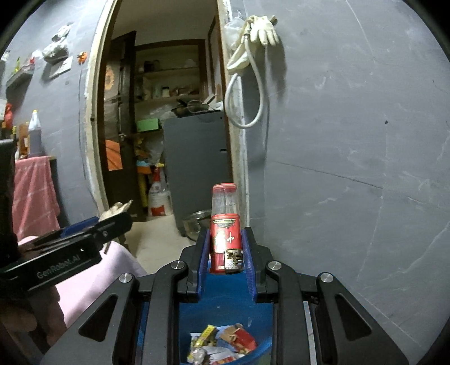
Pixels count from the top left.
Input: For my lab report, what is the width of the red lighter at (226, 235)? Reply in plain English.
Output: Width-wise, the red lighter at (226, 235) comes in at 2.2 centimeters.
Input: Guess how far the red lighter at (226, 235) is from the lens. Reply in plain English.
Output: Seen from the camera, the red lighter at (226, 235) lies at a depth of 11.9 centimeters.
